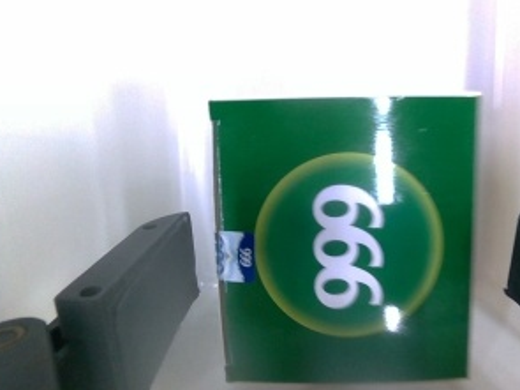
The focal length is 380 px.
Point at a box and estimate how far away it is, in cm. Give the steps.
Pixel: (346, 170)
Endpoints: (343, 99), (348, 380)
Apparent size = sqrt((348 - 343)**2 + (380 - 99)**2) = 281 px
Actual size ~ 7.4 cm
Distance = focal length * actual size / apparent size = 380 * 7.4 / 281 = 10.0 cm
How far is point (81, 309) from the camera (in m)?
0.06
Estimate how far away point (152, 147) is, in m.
0.19
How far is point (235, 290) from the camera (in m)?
0.11
